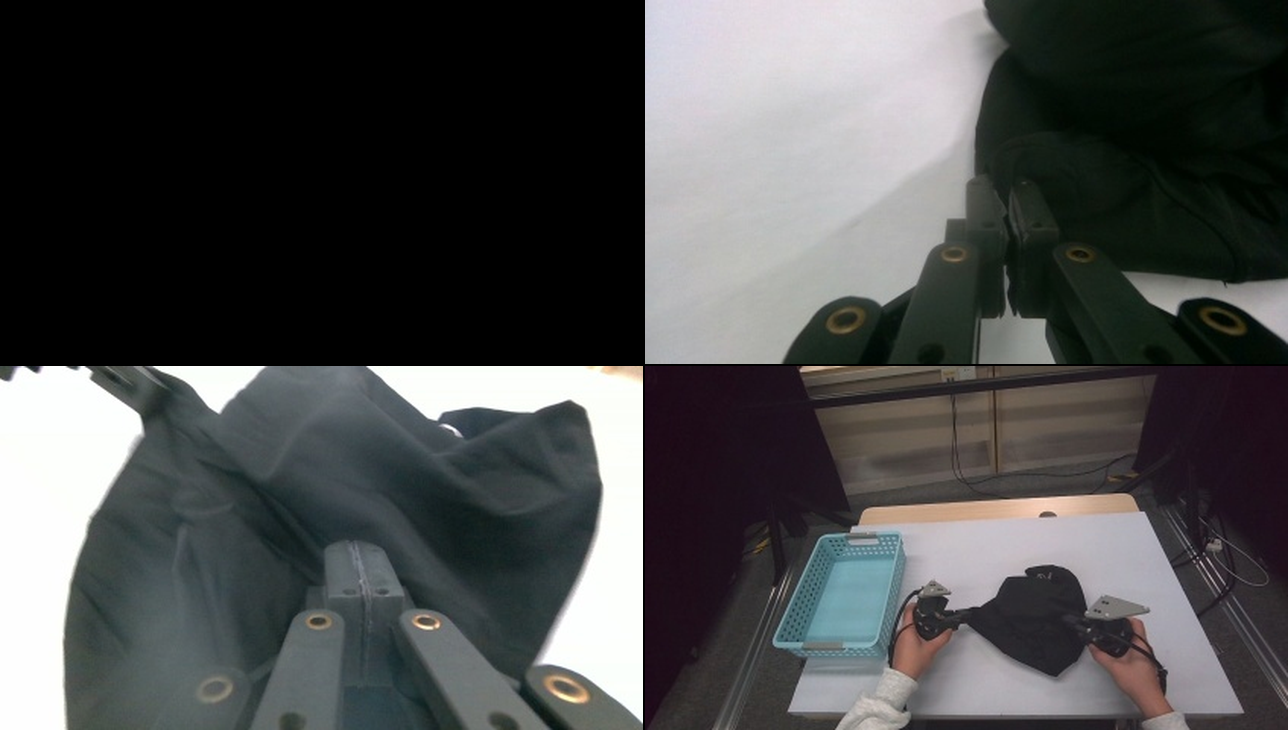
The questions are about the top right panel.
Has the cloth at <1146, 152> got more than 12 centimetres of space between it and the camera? Yes.
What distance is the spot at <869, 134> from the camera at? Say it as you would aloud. Fourteen centimetres.
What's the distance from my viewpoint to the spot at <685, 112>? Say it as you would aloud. Thirteen centimetres.
